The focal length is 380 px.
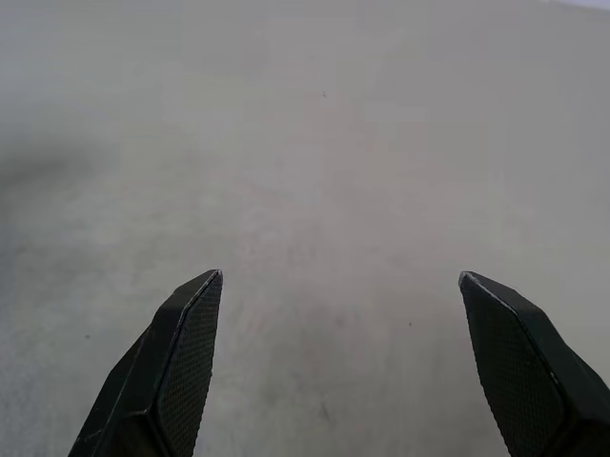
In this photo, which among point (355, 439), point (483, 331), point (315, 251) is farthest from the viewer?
point (315, 251)

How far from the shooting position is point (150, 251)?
0.20 m

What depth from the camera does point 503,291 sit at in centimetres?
8.6

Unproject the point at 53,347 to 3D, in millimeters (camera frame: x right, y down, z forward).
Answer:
(-107, 52, 162)

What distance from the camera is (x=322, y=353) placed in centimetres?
15.3

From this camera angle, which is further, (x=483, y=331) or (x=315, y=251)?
(x=315, y=251)

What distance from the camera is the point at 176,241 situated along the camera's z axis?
20.0 centimetres

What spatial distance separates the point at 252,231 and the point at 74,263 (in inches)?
3.62

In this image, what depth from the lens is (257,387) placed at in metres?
0.14

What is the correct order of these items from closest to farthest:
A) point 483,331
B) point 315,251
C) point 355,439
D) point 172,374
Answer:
point 172,374
point 483,331
point 355,439
point 315,251

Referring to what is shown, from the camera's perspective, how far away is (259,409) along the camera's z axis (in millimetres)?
140

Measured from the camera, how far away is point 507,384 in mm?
78

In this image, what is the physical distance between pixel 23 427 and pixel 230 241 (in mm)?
113

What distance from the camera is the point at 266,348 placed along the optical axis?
155 millimetres

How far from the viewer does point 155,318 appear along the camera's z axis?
3.05 inches

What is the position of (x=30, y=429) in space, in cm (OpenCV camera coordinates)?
(-10.1, 7.6, 14.1)

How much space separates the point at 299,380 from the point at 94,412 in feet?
0.32

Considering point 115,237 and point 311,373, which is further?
point 115,237

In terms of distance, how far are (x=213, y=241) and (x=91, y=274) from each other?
0.204 feet

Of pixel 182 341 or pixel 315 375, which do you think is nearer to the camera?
pixel 182 341

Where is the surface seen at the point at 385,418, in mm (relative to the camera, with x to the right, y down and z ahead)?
(31, 68, 134)

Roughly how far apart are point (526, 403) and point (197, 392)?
2.56 inches

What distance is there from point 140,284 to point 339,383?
0.10 m
